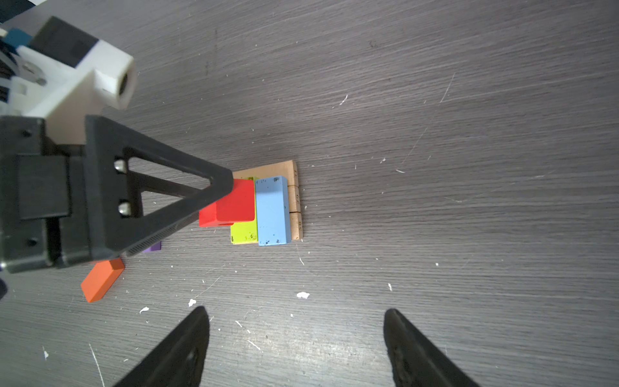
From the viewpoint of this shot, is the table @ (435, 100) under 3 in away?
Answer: No
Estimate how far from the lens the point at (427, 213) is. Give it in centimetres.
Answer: Depth: 18.8 cm.
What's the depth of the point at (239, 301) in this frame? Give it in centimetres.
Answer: The depth is 23.8 cm.
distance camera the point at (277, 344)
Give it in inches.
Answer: It's roughly 8.6 in from the lens.
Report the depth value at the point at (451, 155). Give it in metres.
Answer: Around 0.187 m.
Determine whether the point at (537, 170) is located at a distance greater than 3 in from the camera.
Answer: Yes
